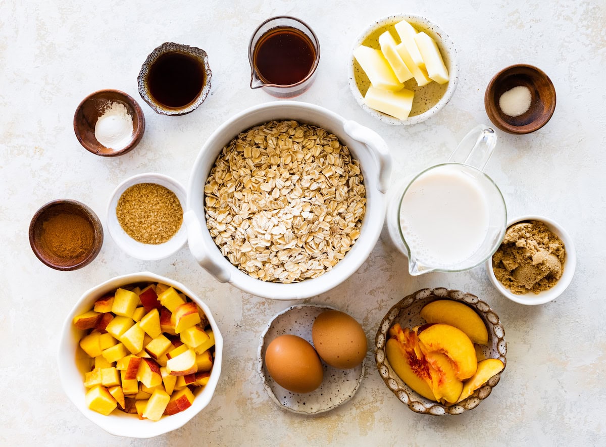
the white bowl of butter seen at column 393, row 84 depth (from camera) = 27.3 inches
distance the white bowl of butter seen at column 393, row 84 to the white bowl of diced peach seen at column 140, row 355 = 13.7 inches
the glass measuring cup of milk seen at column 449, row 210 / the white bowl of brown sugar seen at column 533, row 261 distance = 4.2 inches
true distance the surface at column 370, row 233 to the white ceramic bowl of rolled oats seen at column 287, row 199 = 3.2 inches
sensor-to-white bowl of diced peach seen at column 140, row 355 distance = 27.0 inches
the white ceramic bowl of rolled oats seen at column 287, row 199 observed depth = 25.9 inches
